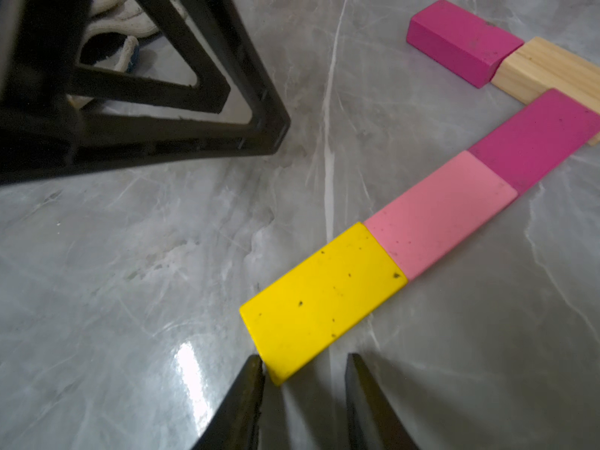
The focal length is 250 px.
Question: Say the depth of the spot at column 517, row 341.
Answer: It's about 9.6 cm away.

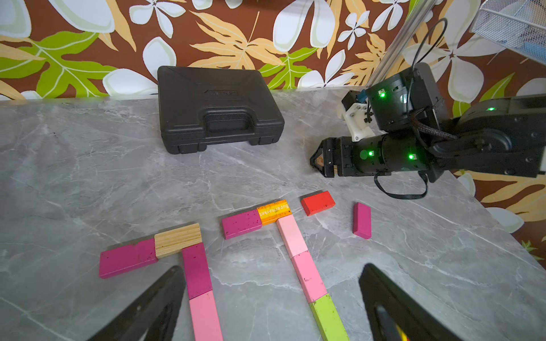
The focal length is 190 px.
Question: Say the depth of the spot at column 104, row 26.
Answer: It's about 34.5 cm away.

